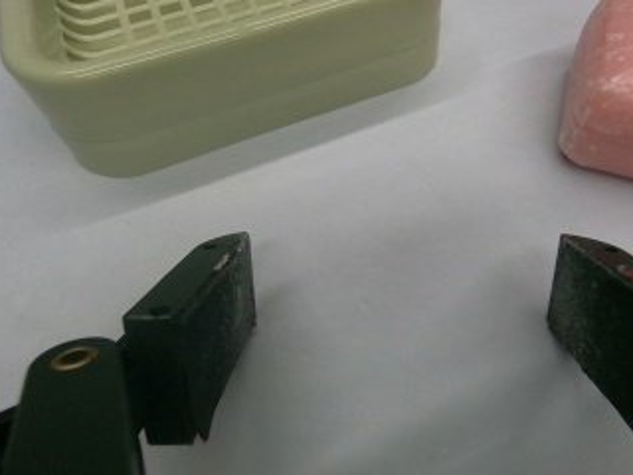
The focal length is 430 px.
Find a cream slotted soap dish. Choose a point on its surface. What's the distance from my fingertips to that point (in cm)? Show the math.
Where the fingertips would meet: at (396, 266), depth ≈ 11.4 cm
Cream slotted soap dish: at (161, 80), depth ≈ 10.5 cm
Ahead = object depth - fingertip depth = 10.5 - 11.4 = -0.9 cm
Right of the fingertips ≈ -5.9 cm
Down from the fingertips ≈ -4.6 cm
Distance = √(ahead² + right² + down²) = √((-0.9)² + (-5.9)² + (-4.6)²) = 7.5 cm
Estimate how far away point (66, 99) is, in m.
0.102
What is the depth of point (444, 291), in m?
0.106
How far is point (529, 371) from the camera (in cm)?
9.7
